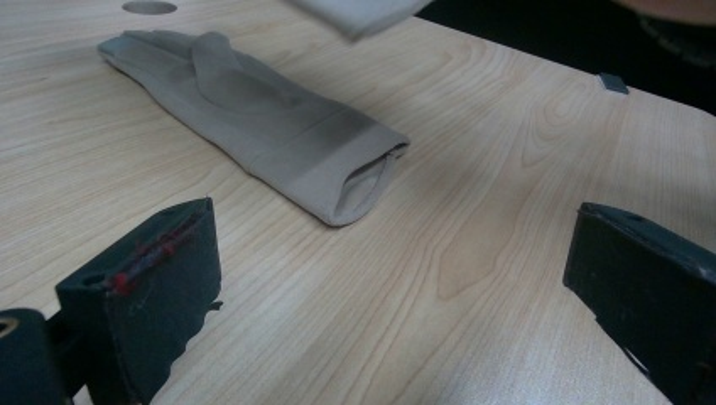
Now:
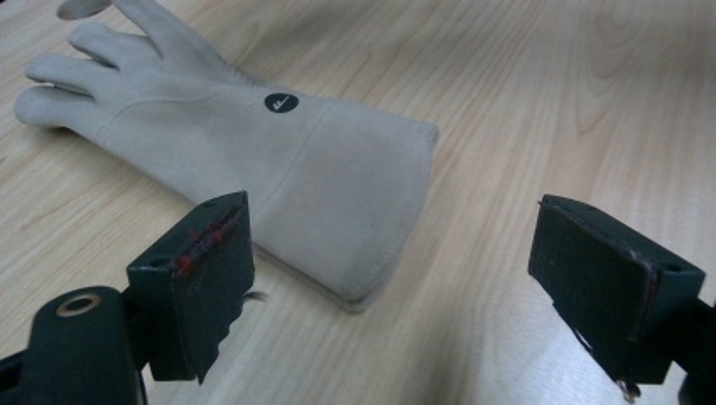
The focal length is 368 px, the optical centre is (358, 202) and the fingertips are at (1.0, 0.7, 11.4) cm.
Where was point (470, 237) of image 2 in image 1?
[431, 205]
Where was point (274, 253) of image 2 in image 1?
[266, 181]
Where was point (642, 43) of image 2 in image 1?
[574, 128]
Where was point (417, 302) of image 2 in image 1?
[382, 235]
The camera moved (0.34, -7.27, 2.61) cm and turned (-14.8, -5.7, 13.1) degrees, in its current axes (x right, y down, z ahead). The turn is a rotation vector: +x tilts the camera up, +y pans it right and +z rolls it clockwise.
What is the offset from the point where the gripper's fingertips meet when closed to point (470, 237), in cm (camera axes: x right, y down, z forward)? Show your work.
Match in image 1: (431, 205)
Lens distortion: small
Corrected for the turn = (431, 205) rotated by (14.8, 5.7, -13.1) degrees = (461, 85)
Shift in y = 85 - 237 = -152 px
Pixels from centre = 85 - 202 = -117 px
Depth = (focal length × move down - pixels from centre × move ahead) / shift = (368 × (-7.27) - (-117) × 2.61) / (-152) = (-2675.36 - (-305.37)) / (-152) = -2369.99 / (-152) = 15.6 cm
Right of the camera = (x - centre x) × depth / focal length = (470 - 358) × 15.6 / 368 = 4.7 cm
Down from the camera = (y - centre y) × depth / focal length = (237 - 202) × 15.6 / 368 = 1.5 cm
Offset = (right, down, depth) - fingertips = (4.7, 1.5, 15.6) - (1.0, 0.7, 11.4) = (3.7, 0.8, 4.2) cm
Would the fingertips close on that exact spot? no
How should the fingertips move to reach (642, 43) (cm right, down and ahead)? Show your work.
Match in image 1: (574, 128)
Lens distortion: small
Corrected for the turn = (574, 128) rotated by (14.8, 5.7, -13.1) degrees = (616, -51)
Shift in y = -51 - 43 = -94 px
Pixels from centre = -51 - 202 = -253 px
Depth = (focal length × move down - pixels from centre × move ahead) / shift = (368 × (-7.27) - (-253) × 2.61) / (-94) = (-2675.36 - (-660.33)) / (-94) = -2015.03 / (-94) = 21.4 cm
Right of the camera ≈ 16.7 cm
Down from the camera ≈ -9.5 cm
Offset = (right, down, depth) - fingertips = (16.7, -9.5, 21.4) - (1.0, 0.7, 11.4) = (15.7, -10.2, 10.0) cm
Would the fingertips close on that exact spot? no
